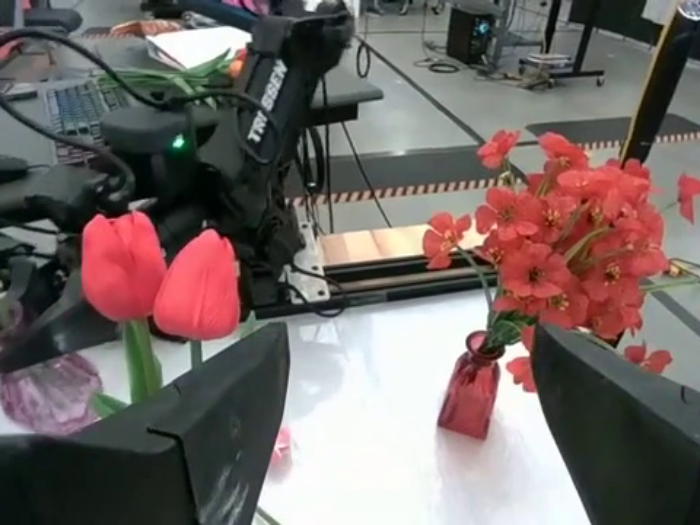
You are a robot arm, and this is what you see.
How far is the spot at column 547, row 226 located from the spot at column 339, row 166 (mm)?
Answer: 2711
The spot at column 339, row 166 or the spot at column 425, row 44, farther from camera?
Answer: spot at column 425, row 44
Depth-wise, the spot at column 515, row 314 or the spot at column 388, row 113: which comes first?
Answer: spot at column 515, row 314
Is the spot at column 605, row 302 nearer to the point the photo was taken from than the spot at column 585, row 352? True or false?
Answer: false
Measure how far the spot at column 425, row 44 and the spot at column 605, row 302 are from each other. [mm]
Answer: 5678
The spot at column 547, row 226: more than 400 millimeters from the lens or not? True or false?
Answer: false
